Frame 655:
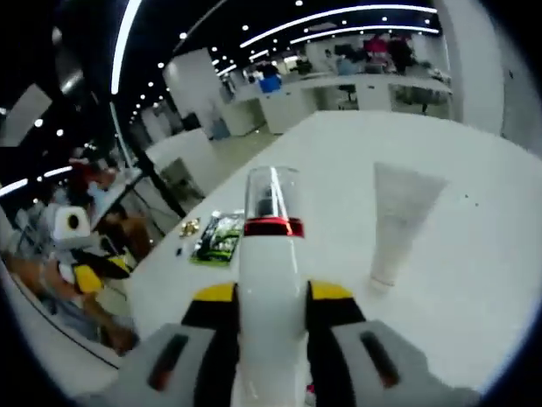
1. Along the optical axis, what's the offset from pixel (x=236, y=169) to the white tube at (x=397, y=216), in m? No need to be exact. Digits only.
-2.3
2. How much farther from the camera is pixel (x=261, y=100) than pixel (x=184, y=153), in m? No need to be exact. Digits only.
0.9
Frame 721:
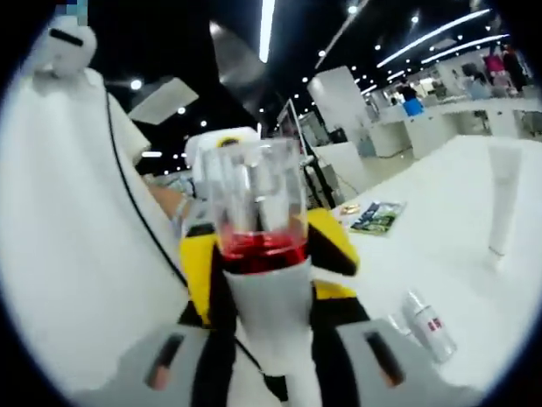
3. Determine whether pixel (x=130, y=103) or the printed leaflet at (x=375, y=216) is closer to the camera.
printed leaflet at (x=375, y=216)
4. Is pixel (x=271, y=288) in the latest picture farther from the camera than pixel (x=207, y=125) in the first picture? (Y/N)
N.
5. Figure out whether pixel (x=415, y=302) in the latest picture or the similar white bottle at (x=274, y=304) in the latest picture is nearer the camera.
similar white bottle at (x=274, y=304) in the latest picture
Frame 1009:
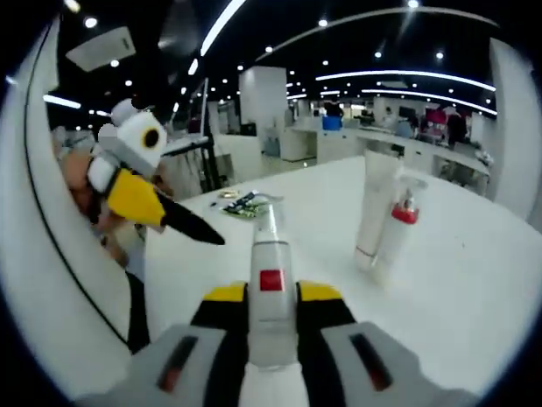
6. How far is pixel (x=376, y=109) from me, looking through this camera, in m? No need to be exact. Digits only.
2.1
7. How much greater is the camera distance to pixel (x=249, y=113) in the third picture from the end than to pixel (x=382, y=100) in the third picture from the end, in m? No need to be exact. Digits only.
1.9
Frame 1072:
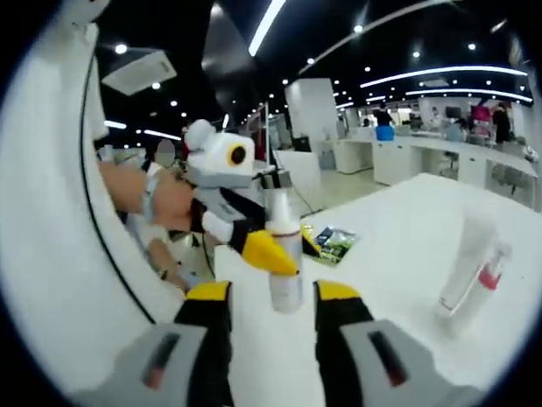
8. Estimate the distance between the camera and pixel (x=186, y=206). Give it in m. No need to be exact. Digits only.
0.2
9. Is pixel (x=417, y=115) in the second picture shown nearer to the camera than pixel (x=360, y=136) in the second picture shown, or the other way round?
pixel (x=417, y=115) in the second picture shown
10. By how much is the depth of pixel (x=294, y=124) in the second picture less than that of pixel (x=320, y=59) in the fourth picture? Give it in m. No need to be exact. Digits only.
2.5
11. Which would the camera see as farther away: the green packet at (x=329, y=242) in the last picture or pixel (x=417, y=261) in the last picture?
green packet at (x=329, y=242) in the last picture
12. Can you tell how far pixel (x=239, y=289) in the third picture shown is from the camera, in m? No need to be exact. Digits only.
0.1
